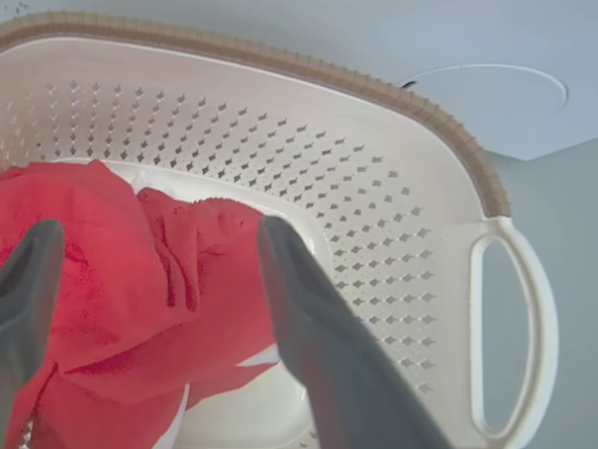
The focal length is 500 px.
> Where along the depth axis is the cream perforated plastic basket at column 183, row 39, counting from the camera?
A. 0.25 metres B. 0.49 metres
A. 0.25 metres
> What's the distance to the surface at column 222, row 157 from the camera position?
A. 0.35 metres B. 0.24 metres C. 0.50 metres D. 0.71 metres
A. 0.35 metres
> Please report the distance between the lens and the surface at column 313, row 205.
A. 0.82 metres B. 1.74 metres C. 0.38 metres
C. 0.38 metres
